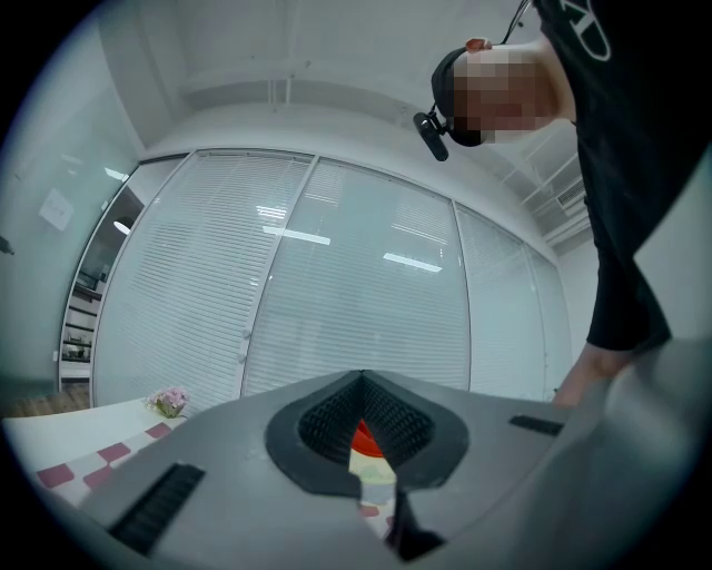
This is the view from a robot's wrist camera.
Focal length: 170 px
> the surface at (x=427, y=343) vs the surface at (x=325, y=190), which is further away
the surface at (x=325, y=190)
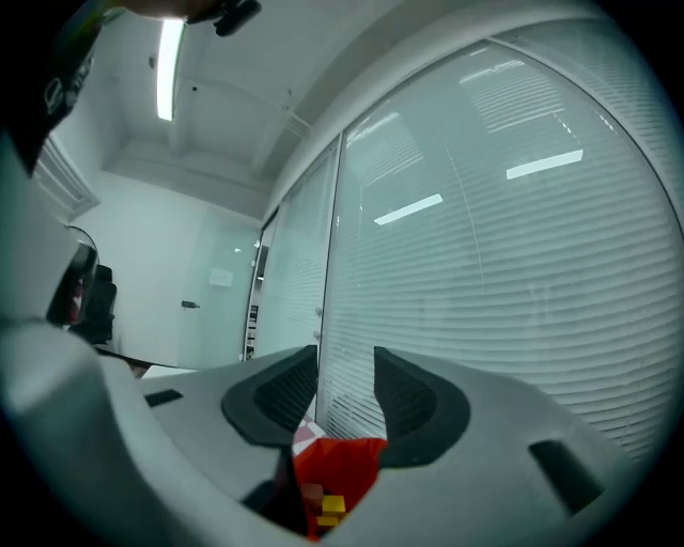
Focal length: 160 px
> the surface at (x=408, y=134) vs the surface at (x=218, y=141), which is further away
the surface at (x=218, y=141)
